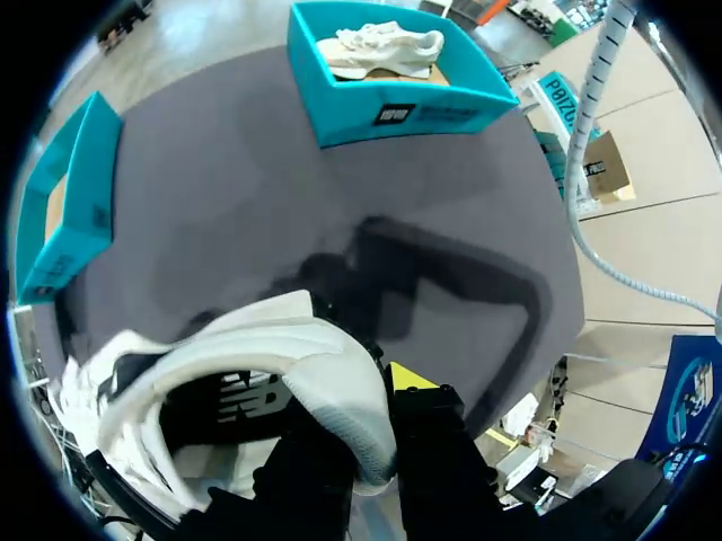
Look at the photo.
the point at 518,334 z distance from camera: 0.450 m
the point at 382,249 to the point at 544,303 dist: 0.443 m
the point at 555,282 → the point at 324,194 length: 0.602 m
